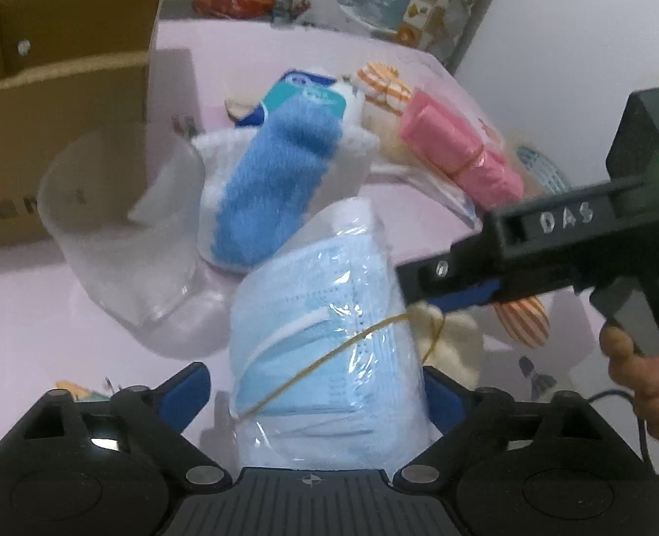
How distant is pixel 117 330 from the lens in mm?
166

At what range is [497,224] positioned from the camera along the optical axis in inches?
4.42

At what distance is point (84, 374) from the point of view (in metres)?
0.147

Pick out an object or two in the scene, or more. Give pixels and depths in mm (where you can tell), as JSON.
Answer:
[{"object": "pink plastic bag roll", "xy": [457, 158], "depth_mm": 275}, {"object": "clear plastic cup", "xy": [127, 225]}, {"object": "open cardboard box", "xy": [34, 109], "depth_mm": 115}]

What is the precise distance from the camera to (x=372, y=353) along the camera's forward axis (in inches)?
4.23

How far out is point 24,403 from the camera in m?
0.126

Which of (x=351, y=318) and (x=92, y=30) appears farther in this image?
(x=92, y=30)

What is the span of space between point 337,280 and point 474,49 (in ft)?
3.839

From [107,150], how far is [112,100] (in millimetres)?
26

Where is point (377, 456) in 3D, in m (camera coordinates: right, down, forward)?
(0.015, 0.055, 0.096)

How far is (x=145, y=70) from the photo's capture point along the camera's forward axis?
13.0 cm

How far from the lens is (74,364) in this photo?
148 millimetres

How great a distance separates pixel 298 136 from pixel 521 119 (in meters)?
0.941

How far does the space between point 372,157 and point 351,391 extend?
143 mm

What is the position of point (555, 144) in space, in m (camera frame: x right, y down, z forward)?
(0.589, -0.325, 0.776)

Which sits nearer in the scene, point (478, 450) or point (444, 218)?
point (478, 450)

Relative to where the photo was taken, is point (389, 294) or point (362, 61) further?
point (362, 61)

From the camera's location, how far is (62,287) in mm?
168
